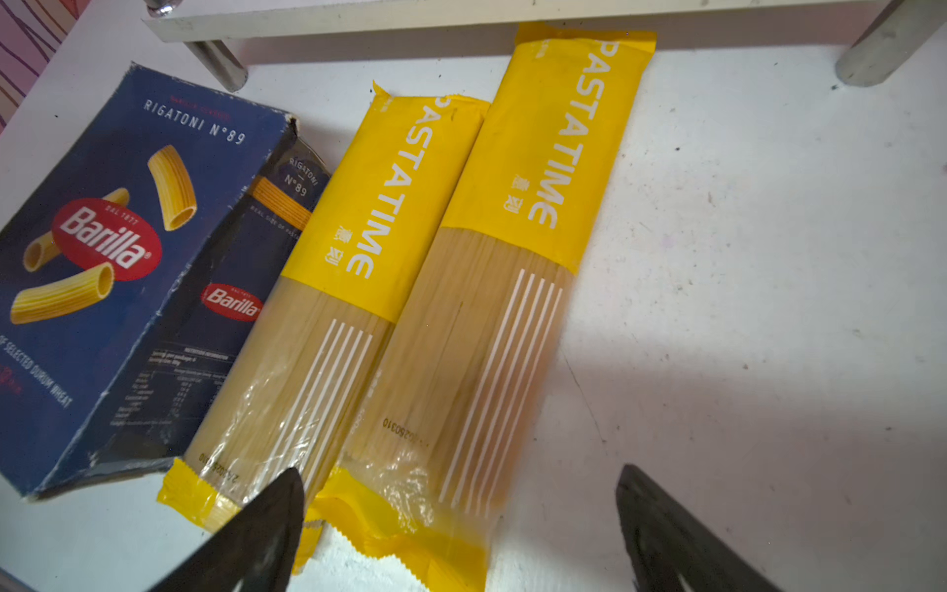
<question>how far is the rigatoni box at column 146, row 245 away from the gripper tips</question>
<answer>roughly 19.2 cm</answer>
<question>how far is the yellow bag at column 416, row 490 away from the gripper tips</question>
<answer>roughly 6.4 cm</answer>
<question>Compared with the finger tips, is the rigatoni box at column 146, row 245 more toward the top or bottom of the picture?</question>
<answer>top</answer>
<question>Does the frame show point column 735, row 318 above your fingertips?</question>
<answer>yes</answer>
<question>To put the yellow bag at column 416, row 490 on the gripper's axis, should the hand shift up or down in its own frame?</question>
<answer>down</answer>
